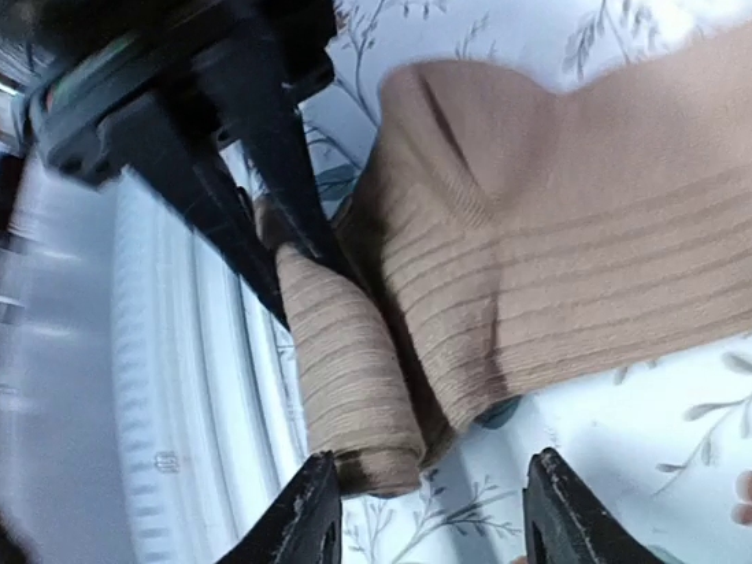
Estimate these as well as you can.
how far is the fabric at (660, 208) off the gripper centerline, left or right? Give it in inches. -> right: 2.3 inches
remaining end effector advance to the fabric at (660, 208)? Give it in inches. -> ~1.6 inches
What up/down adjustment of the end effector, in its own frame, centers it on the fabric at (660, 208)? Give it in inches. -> up: 1.8 inches
